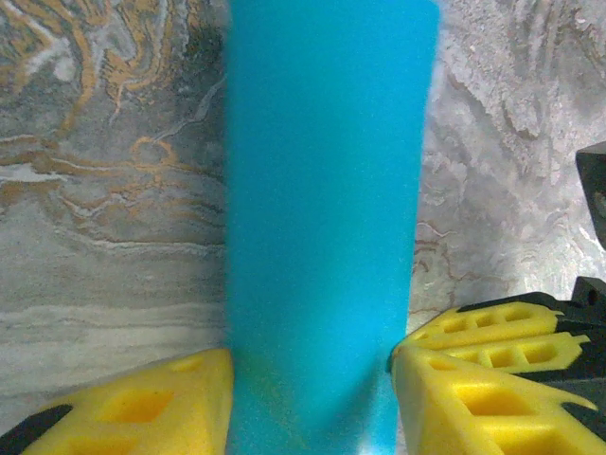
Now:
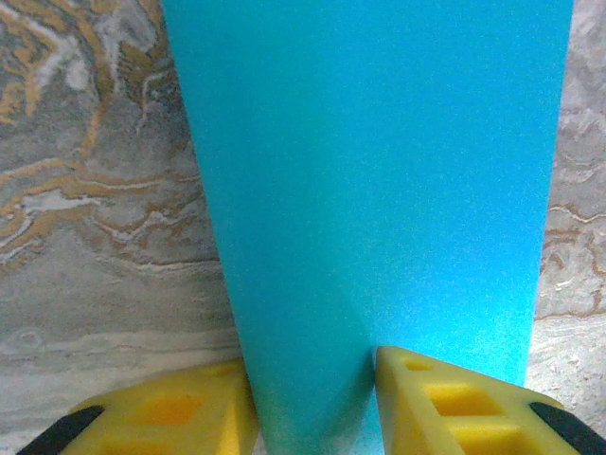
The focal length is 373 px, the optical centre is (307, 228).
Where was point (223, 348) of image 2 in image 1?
[164, 326]
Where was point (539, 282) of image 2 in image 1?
[412, 282]
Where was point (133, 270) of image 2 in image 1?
[89, 245]
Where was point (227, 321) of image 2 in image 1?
[168, 300]
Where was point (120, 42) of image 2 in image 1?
[106, 49]
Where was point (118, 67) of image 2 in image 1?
[101, 69]
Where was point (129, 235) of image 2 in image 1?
[89, 212]
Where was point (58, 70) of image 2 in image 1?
[48, 62]
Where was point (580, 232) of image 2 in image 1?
[439, 244]
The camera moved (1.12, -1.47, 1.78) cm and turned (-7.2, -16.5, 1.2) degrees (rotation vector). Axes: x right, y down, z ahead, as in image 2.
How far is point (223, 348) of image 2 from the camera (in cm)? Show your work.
Same point in image 1: (164, 326)
Lens distortion: small
Without the rotation = (164, 326) rotated by (7.2, 16.5, -1.2) degrees = (281, 274)
Parallax in y = 274 − 348 = -74 px
Pixels from centre = 274 − 228 = 46 px
Depth = (focal length × move down − pixels from centre × move ahead) ÷ parallax = (373 × (-1.47) − 46 × 1.78) ÷ (-74) = (-548.31 − 81.88) ÷ (-74) = -630.19 ÷ (-74) = 8.5 cm
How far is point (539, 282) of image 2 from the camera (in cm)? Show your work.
Same point in image 1: (412, 282)
Lens distortion: small
Without the rotation = (412, 282) rotated by (7.2, 16.5, -1.2) degrees = (541, 235)
Parallax in y = 235 − 282 = -47 px
Pixels from centre = 235 − 228 = 7 px
Depth = (focal length × move down − pixels from centre × move ahead) ÷ parallax = (373 × (-1.47) − 7 × 1.78) ÷ (-47) = (-548.31 − 12.46) ÷ (-47) = -560.77 ÷ (-47) = 11.9 cm
